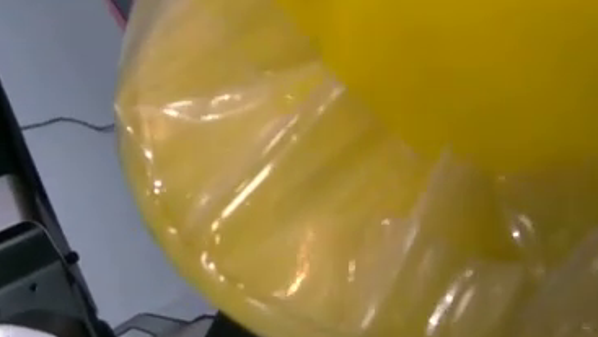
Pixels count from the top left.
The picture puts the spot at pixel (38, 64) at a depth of 5.4 feet.
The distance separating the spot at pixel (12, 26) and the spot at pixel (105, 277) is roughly 2.8 feet.
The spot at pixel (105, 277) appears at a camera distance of 4.3 feet.
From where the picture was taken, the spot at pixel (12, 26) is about 5.6 feet away.
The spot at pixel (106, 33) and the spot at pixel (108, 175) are 1.6 feet apart.
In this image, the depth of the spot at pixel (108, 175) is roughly 4.7 feet.
